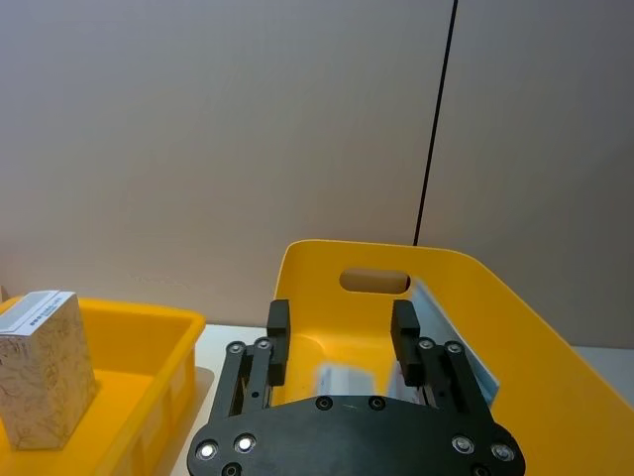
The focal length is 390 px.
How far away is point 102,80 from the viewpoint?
0.37 metres

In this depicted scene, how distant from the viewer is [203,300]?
456 millimetres

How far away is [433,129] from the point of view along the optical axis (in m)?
0.40

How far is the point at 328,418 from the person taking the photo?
0.381ft

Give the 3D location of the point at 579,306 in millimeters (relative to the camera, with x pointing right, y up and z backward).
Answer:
(316, -84, -468)

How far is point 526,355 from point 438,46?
290mm

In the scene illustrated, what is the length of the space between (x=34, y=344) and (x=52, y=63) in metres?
0.27

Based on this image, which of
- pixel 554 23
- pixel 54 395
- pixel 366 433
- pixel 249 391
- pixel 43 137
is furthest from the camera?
pixel 43 137

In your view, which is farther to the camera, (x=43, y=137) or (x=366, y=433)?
(x=43, y=137)

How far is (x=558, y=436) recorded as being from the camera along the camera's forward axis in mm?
272

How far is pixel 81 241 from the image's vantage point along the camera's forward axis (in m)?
0.43

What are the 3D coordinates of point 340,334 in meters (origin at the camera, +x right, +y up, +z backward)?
(0.025, -0.113, -0.455)

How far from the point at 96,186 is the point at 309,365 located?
29.3 centimetres

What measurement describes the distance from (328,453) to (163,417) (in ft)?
0.74

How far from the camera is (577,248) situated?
0.44 meters

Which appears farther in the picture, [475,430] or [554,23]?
[554,23]

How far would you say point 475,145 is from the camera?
0.40m
